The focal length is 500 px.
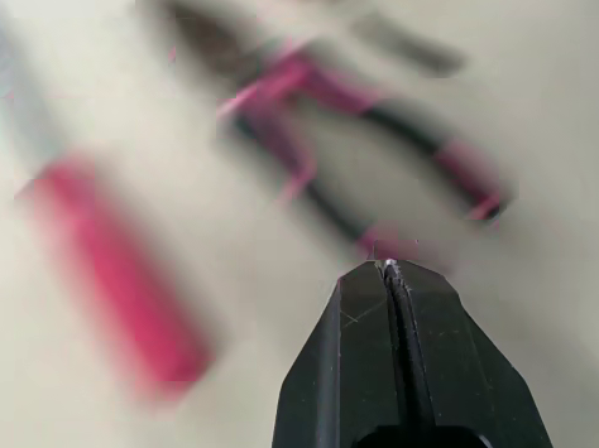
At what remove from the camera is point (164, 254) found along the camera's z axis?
17.4 centimetres

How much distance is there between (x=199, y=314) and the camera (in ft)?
0.549

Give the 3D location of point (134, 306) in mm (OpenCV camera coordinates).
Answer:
(-51, 25, 157)

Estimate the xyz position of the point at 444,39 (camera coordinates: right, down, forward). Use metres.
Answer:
(0.059, -0.075, 0.201)

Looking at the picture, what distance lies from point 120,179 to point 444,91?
126mm

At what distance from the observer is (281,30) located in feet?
0.661

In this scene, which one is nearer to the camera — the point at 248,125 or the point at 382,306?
the point at 382,306

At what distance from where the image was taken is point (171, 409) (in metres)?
0.157

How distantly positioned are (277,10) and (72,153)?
0.317 ft

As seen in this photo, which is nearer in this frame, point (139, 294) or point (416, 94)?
point (139, 294)

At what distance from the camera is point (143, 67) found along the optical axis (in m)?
0.196

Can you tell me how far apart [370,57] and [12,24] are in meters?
0.142

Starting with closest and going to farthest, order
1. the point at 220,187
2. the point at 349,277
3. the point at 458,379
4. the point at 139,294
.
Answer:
the point at 458,379 → the point at 349,277 → the point at 139,294 → the point at 220,187

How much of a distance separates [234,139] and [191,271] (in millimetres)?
51

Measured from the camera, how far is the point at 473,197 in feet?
0.583

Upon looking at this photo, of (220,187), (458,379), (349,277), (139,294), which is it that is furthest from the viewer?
(220,187)

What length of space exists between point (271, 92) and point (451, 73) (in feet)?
0.242

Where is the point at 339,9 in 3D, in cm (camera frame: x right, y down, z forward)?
(1.6, -8.8, 20.5)

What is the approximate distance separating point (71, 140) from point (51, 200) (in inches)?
1.11

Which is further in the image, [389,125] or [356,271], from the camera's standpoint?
[389,125]

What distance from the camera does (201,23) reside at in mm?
191

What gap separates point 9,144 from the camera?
187 mm

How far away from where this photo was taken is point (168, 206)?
17.9 centimetres
